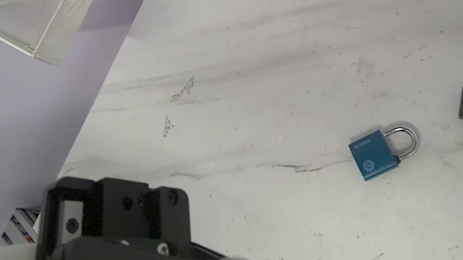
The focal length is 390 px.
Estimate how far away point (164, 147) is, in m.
0.541
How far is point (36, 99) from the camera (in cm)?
62.4
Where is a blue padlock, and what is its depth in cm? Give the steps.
Location: (371, 152)
Edge pixels: (356, 162), (417, 134)
Apparent size = √((417 − 356)² + (162 − 134)²) = 67 px
Real size ≈ 6.5 cm
Depth = focal length × real size ÷ apparent size = 390 × 6.5 ÷ 67 = 37.8 cm
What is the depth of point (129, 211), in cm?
18.5
